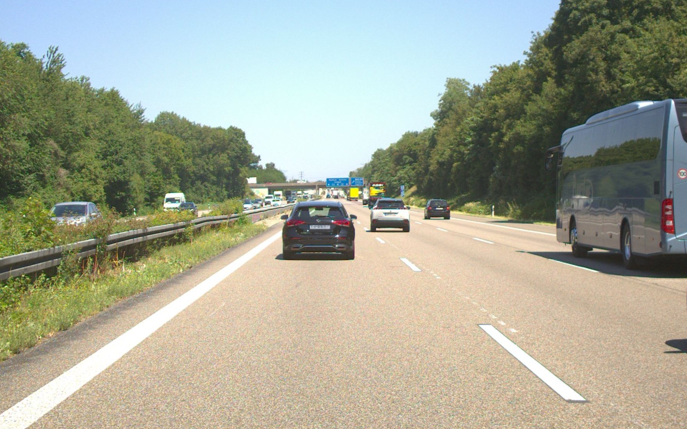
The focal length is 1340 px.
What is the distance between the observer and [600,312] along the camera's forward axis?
17869mm

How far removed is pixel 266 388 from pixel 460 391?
1.56 metres

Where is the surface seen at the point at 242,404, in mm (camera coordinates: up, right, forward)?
(-1401, -747, 9940)

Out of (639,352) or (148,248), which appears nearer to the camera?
(639,352)

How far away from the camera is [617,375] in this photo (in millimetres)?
11714

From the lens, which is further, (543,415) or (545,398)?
(545,398)

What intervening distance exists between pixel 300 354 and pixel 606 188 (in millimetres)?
20315

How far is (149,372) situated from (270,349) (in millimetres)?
1998

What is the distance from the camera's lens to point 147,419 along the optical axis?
362 inches

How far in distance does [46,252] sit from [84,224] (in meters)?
6.31

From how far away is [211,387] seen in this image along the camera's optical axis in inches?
422

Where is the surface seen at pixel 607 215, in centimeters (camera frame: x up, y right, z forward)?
(-2, 633, 3213)

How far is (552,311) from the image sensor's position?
18020mm

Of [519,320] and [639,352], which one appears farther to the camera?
[519,320]

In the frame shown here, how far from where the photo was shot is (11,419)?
924 centimetres

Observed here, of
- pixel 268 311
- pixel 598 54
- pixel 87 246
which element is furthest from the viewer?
pixel 598 54

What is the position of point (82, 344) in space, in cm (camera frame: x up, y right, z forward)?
(-133, -269, 1380)

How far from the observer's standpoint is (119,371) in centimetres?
1169

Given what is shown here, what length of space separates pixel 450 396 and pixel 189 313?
7.83 meters

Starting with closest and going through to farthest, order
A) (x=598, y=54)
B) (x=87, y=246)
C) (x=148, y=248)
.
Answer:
1. (x=87, y=246)
2. (x=148, y=248)
3. (x=598, y=54)

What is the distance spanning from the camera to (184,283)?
76.1 ft

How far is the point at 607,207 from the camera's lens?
105ft

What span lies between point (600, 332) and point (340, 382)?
5.13 metres
